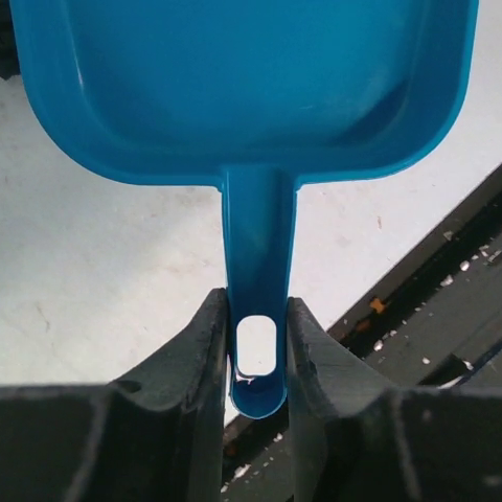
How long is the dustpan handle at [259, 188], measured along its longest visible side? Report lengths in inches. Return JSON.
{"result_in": 3.0}
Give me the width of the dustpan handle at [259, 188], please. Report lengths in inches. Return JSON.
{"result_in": 0.7}
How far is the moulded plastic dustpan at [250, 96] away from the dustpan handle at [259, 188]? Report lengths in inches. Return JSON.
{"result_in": 1.2}
